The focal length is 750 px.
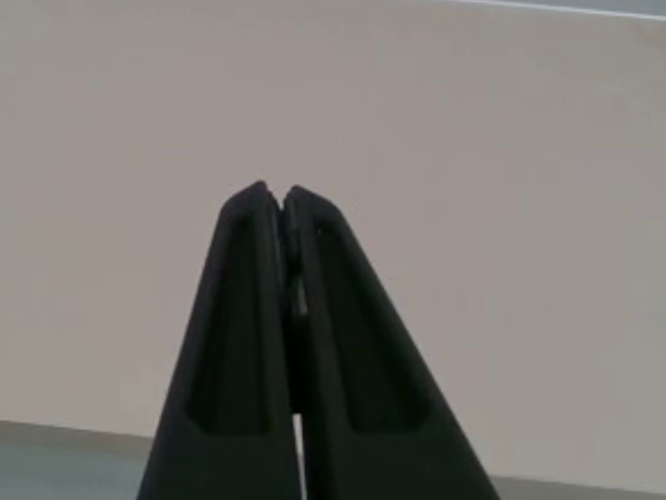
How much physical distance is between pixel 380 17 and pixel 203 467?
0.645m

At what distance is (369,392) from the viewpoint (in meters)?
0.084

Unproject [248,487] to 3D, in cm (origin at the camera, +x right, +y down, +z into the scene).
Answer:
(-0.8, 2.2, 6.9)

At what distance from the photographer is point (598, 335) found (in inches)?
16.63

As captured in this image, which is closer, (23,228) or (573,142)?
(23,228)

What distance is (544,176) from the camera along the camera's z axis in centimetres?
52.3

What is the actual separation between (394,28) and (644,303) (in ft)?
1.093

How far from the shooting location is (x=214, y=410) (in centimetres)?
7.9

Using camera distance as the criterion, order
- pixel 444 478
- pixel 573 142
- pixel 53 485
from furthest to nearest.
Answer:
pixel 573 142, pixel 53 485, pixel 444 478

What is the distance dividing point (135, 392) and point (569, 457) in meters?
0.206

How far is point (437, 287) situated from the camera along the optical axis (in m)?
0.430

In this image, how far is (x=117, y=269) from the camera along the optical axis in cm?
40.4

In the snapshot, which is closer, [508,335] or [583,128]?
[508,335]

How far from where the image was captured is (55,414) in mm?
331

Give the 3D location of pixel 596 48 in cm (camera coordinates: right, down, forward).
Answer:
(22.5, -17.5, 67.0)

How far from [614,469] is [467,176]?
0.707 ft

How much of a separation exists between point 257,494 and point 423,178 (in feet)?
1.459

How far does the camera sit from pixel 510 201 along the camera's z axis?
1.631ft

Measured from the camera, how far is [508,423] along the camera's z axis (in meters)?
0.371

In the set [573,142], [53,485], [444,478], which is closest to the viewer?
[444,478]

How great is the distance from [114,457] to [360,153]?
0.895 ft

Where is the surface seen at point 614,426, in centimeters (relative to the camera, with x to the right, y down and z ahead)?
(13.4, 8.6, 38.1)

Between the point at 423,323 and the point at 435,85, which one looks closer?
the point at 423,323
